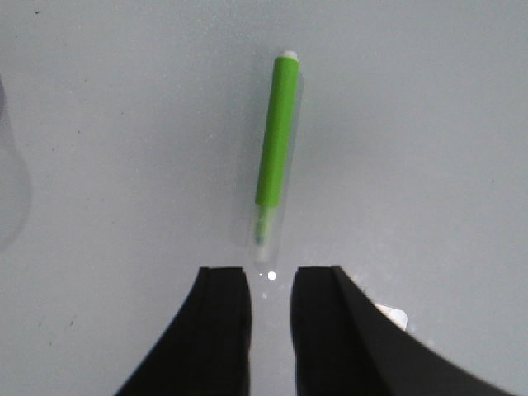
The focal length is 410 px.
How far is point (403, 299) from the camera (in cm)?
26.4
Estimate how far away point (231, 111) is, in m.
0.276
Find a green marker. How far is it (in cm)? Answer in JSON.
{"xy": [281, 106], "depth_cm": 26.0}
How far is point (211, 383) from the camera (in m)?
0.070
